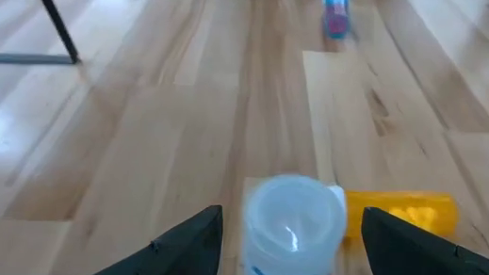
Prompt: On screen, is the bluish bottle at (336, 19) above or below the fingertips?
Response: The bluish bottle at (336, 19) appears above the fingertips in the photo.

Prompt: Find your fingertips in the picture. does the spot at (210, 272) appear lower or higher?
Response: In the picture, the spot at (210, 272) appears lower than the fingertips.

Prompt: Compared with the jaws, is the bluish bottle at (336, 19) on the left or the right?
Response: Hmm, right.

